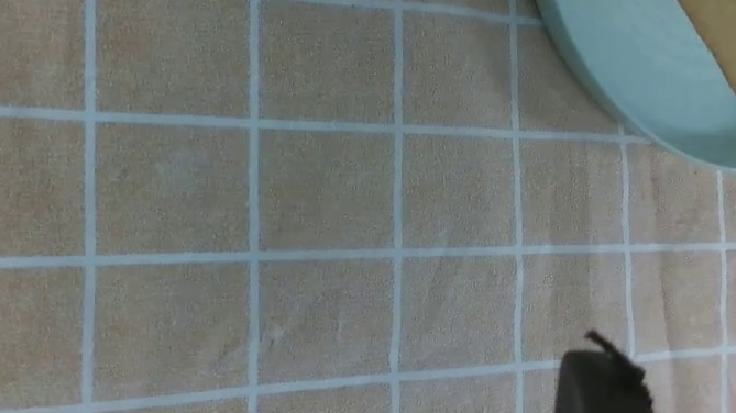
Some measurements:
Q: camera to the spot at pixel (42, 32) distance pls
A: Around 258 mm
Q: camera to the spot at pixel (343, 130) distance pls
A: Around 310 mm
Q: camera to the spot at pixel (121, 215) distance pls
A: Around 271 mm
Q: camera to the spot at pixel (624, 126) distance pls
A: Around 375 mm
